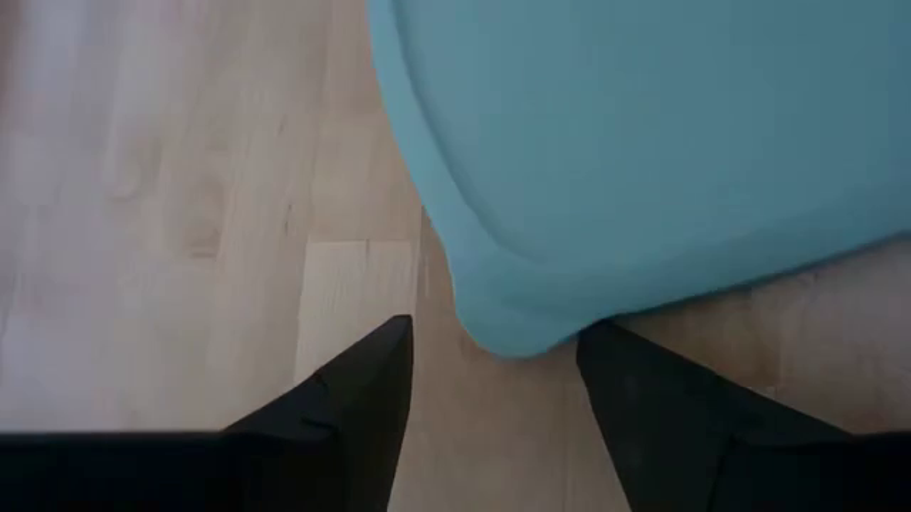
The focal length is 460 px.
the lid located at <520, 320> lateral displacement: 0.5 cm to the right
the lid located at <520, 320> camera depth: 11.1 cm
